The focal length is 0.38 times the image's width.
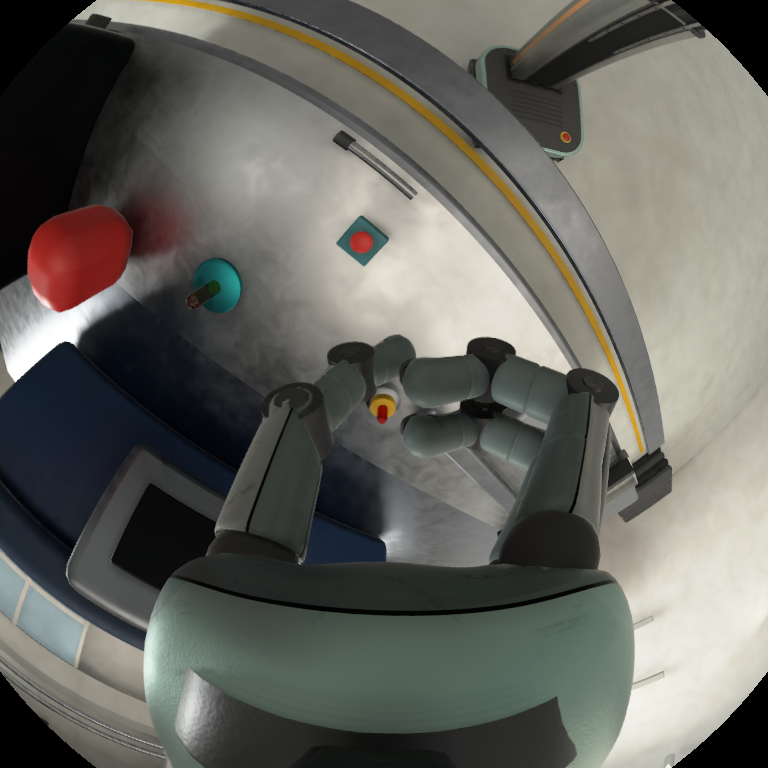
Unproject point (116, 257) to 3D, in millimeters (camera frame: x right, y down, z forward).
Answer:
(-473, -223, 319)

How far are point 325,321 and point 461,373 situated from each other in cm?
43.2

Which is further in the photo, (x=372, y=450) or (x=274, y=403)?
(x=372, y=450)

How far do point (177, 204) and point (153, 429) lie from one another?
625 mm

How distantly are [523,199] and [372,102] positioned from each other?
0.793m

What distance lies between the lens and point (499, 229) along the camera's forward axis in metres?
1.120

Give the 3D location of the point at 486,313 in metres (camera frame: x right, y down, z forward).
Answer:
(0.174, -0.120, 0.460)

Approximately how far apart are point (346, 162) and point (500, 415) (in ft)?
1.356

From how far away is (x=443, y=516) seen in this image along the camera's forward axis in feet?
3.065

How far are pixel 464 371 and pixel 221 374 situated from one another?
2.169 ft

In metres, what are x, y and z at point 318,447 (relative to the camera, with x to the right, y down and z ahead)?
(-0.020, 0.020, 0.087)

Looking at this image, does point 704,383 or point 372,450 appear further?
point 704,383

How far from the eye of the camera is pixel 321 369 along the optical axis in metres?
0.540

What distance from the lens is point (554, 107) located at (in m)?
0.577

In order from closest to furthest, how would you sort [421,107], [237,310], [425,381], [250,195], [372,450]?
[425,381], [250,195], [237,310], [372,450], [421,107]

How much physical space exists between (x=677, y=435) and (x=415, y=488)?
325.5cm

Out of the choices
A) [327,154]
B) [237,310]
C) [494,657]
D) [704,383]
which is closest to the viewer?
[494,657]

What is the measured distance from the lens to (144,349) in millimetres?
566

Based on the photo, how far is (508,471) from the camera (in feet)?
2.338

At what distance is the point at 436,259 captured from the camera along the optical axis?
1.353 ft

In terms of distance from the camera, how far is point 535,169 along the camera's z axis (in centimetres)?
39.3

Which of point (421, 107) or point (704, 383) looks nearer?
point (421, 107)

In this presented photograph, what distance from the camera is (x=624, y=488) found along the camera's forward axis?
84.6 cm
